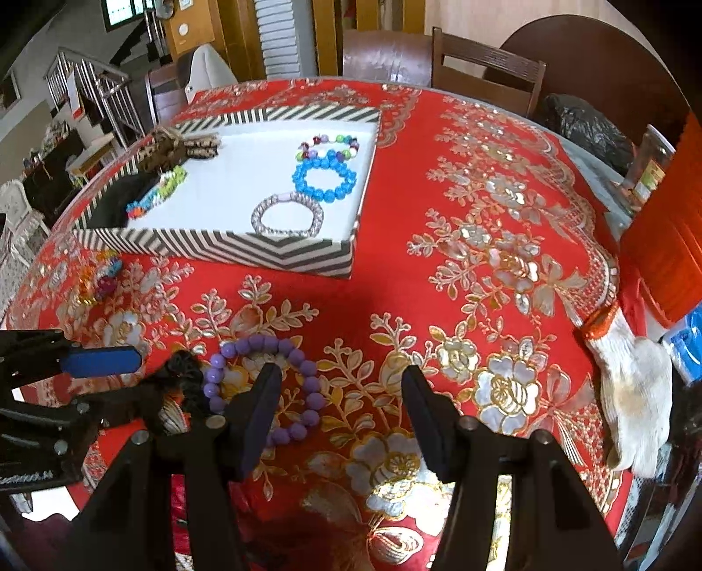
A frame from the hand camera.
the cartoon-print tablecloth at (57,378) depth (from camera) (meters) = Not in the image
pixel of the striped tray = (245,252)
